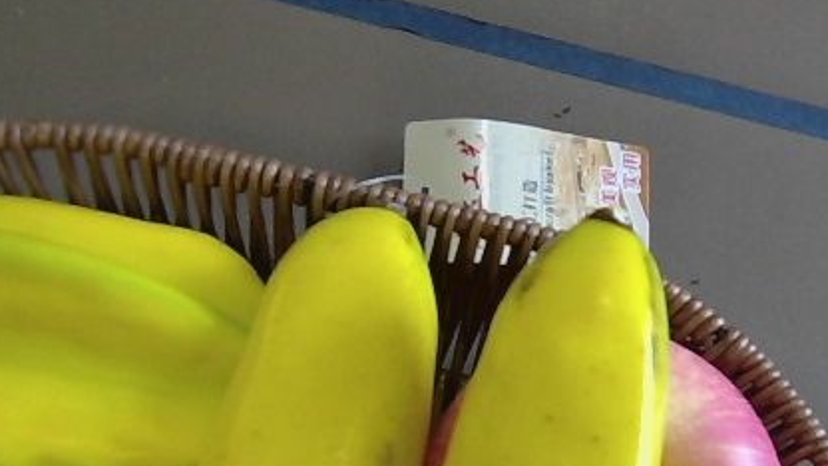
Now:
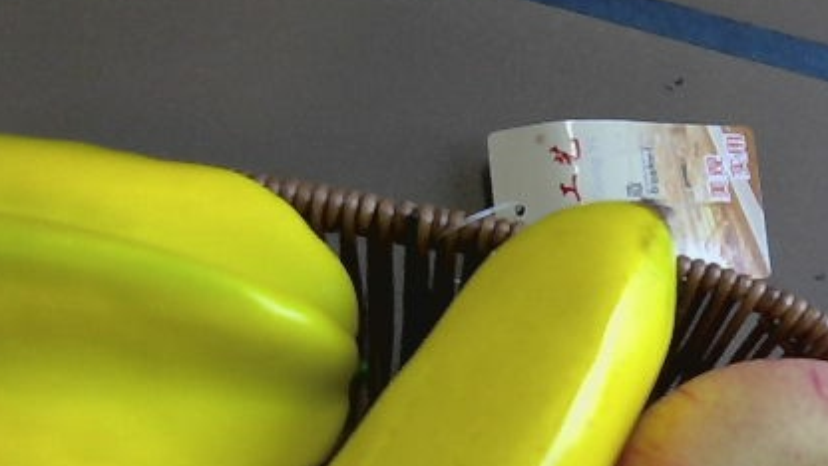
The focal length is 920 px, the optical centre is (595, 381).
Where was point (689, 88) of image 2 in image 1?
[575, 115]
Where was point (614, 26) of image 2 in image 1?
[507, 62]
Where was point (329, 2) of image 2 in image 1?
[251, 43]
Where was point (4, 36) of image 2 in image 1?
out of view
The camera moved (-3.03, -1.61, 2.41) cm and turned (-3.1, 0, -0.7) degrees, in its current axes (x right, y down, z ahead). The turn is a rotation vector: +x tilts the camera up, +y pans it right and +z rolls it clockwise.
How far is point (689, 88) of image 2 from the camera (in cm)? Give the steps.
Same point in image 1: (575, 115)
Lens distortion: small
Corrected for the turn = (575, 115) rotated by (3.1, 0, 0.7) degrees = (578, 60)
Parallax in x = 578 - 689 = -111 px
Pixels from centre = 578 - 595 = -17 px
Depth = (focal length * move right - pixels from centre * move ahead) / parallax = (920 * (-3.03) - (-17) * 2.41) / (-111) = (-2787.6 - (-40.97)) / (-111) = -2746.63 / (-111) = 24.7 cm
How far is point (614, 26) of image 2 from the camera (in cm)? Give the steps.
Same point in image 1: (507, 62)
Lens distortion: small
Corrected for the turn = (507, 62) rotated by (3.1, 0, 0.7) degrees = (509, 4)
Parallax in x = 509 - 614 = -105 px
Pixels from centre = 509 - 595 = -86 px
Depth = (focal length * move right - pixels from centre * move ahead) / parallax = (920 * (-3.03) - (-86) * 2.41) / (-105) = (-2787.6 - (-207.26)) / (-105) = -2580.34 / (-105) = 24.6 cm
